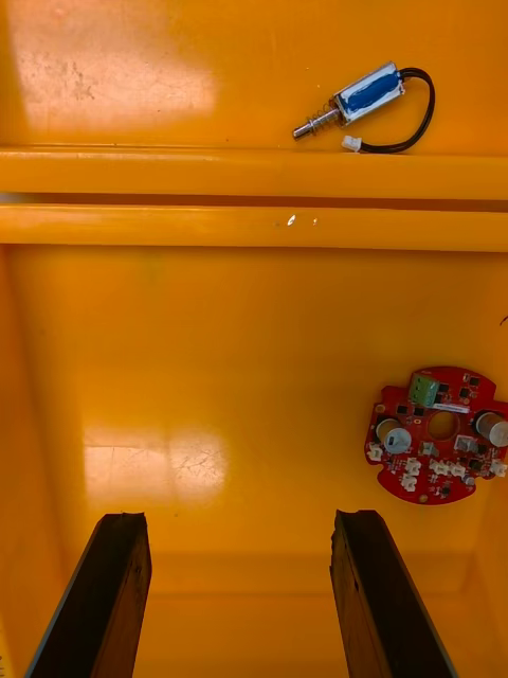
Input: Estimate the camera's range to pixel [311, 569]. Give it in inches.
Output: 11.9
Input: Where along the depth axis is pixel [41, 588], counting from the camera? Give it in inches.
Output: 10.7
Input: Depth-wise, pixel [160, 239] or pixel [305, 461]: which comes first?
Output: pixel [160, 239]
